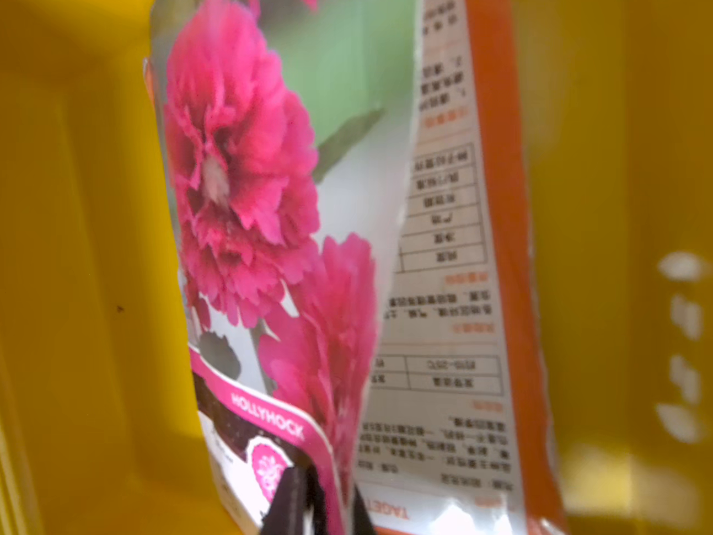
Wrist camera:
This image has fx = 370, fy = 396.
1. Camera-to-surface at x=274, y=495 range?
Estimated at 7.8 cm.
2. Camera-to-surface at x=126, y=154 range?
Estimated at 13.8 cm.
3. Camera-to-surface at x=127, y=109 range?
Estimated at 13.5 cm.
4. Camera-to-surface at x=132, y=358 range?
Estimated at 15.6 cm.
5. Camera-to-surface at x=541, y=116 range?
Estimated at 9.3 cm.
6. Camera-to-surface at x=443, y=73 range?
Estimated at 9.5 cm.
